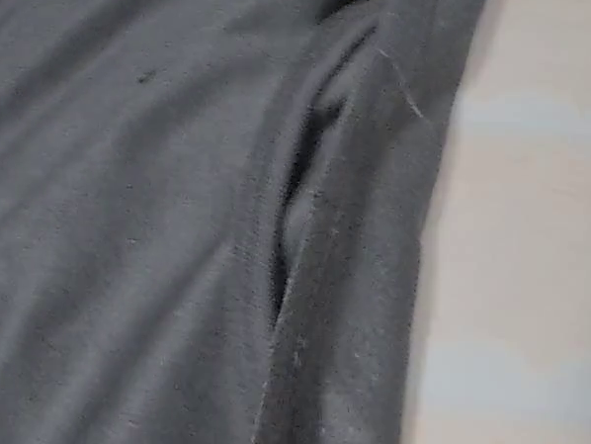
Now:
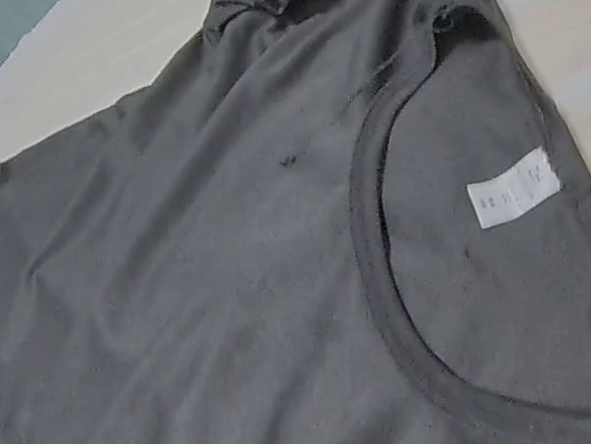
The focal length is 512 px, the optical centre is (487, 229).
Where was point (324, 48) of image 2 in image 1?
out of view
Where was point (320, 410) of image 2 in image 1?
out of view
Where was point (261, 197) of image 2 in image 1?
[152, 104]
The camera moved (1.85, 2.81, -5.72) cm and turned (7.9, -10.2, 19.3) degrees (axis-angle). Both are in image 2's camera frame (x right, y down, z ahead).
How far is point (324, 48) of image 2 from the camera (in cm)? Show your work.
Match in image 1: out of view, so can't triangulate
Depth ≈ 26.2 cm
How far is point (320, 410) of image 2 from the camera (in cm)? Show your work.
Match in image 1: out of view, so can't triangulate
Depth ≈ 15.1 cm
